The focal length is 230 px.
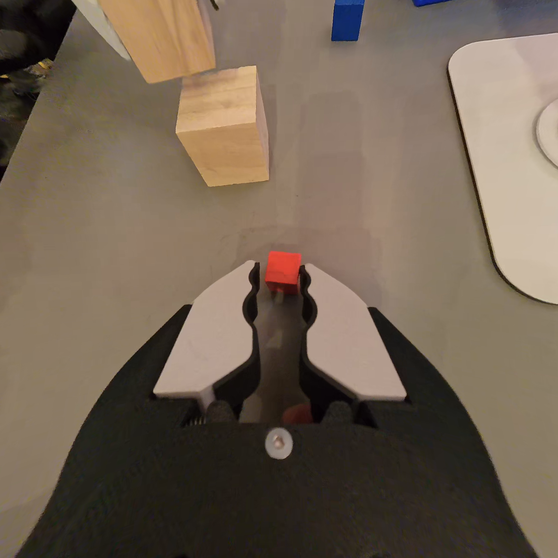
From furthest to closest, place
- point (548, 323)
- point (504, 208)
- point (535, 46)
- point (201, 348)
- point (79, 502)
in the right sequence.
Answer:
point (535, 46), point (504, 208), point (548, 323), point (201, 348), point (79, 502)

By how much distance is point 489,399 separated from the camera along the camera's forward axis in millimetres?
126

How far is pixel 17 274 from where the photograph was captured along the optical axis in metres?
0.186

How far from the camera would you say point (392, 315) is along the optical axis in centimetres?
14.5

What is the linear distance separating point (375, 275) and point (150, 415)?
0.140 meters

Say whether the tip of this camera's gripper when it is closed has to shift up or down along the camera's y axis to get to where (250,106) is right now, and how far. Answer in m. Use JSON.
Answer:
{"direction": "up", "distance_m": 0.098}

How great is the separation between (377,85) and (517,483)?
0.283m

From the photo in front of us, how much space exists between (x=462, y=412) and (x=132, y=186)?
250 mm

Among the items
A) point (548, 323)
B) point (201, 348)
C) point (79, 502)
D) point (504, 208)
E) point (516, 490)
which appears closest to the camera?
point (79, 502)

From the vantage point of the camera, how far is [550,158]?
0.513 ft

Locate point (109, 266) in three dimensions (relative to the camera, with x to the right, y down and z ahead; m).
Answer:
(-0.130, -0.010, 0.179)

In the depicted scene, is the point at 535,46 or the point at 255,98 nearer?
the point at 255,98

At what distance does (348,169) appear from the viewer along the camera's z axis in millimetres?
181

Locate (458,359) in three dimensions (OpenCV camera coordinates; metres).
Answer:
(0.102, 0.046, 0.133)

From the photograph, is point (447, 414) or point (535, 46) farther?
point (535, 46)

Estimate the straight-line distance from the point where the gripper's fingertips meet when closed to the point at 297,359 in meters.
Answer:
0.058

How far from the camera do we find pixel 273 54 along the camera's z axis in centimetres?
23.2

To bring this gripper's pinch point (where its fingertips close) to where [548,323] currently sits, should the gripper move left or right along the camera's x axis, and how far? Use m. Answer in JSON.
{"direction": "right", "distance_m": 0.153}

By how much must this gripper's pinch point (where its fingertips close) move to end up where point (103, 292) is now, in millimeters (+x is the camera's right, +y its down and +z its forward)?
(-130, 17, 28)

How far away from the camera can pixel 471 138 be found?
172mm

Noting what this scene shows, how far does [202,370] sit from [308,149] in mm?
187

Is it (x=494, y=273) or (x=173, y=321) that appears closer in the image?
(x=173, y=321)

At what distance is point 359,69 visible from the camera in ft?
0.696

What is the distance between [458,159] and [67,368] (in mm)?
313

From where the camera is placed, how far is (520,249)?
14.4 centimetres

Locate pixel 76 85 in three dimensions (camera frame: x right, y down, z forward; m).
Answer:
(-0.219, -0.210, 0.253)

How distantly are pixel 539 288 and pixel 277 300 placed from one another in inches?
6.08
